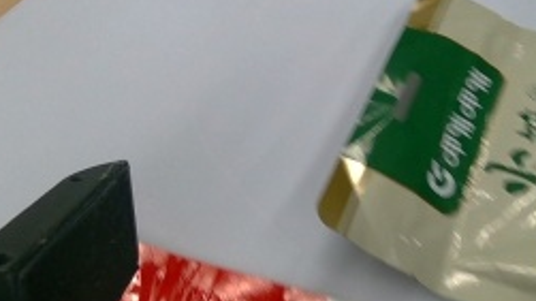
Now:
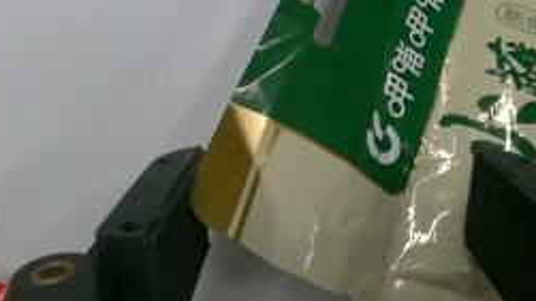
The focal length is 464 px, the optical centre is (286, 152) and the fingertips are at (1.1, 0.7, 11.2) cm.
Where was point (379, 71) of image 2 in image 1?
[438, 135]
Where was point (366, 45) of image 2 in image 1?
[429, 118]
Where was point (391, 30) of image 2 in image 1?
[448, 108]
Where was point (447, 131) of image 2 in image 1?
[489, 174]
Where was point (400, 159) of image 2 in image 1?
[454, 193]
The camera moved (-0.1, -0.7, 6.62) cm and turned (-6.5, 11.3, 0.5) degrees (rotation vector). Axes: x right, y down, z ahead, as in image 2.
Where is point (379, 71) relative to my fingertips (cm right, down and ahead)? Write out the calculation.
In image 1: (438, 135)
Lens distortion: small
With the camera's turn undone = (438, 135) rotated by (6.5, -11.3, -0.5) degrees = (342, 83)
Parallax in x = 342 - 379 = -37 px
Pixels from centre = 342 - 286 = 56 px
Depth = (focal length · move right - pixels from centre · move ahead) / parallax = (464 · (-0.1) - 56 · 6.62) / (-37) = (-46.4 - 370.72) / (-37) = -417.12 / (-37) = 11.3 cm
Right of the camera = (x - centre x) · depth / focal length = (379 - 286) · 11.3 / 464 = 2.3 cm
Down from the camera = (y - centre y) · depth / focal length = (71 - 152) · 11.3 / 464 = -2.0 cm
Offset = (right, down, depth) - fingertips = (2.3, -2.0, 11.3) - (1.1, 0.7, 11.2) = (1.2, -2.7, 0.1) cm
Between the fingers? no
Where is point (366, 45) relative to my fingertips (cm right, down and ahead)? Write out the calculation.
In image 1: (429, 118)
Lens distortion: small
With the camera's turn undone = (429, 118) rotated by (6.5, -11.3, -0.5) degrees = (334, 66)
Parallax in x = 334 - 366 = -32 px
Pixels from centre = 334 - 286 = 48 px
Depth = (focal length · move right - pixels from centre · move ahead) / parallax = (464 · (-0.1) - 48 · 6.62) / (-32) = (-46.4 - 317.76) / (-32) = -364.16 / (-32) = 11.4 cm
Right of the camera = (x - centre x) · depth / focal length = (366 - 286) · 11.4 / 464 = 2.0 cm
Down from the camera = (y - centre y) · depth / focal length = (45 - 152) · 11.4 / 464 = -2.6 cm
Offset = (right, down, depth) - fingertips = (2.0, -2.6, 11.4) - (1.1, 0.7, 11.2) = (0.9, -3.3, 0.2) cm
Between the fingers? no
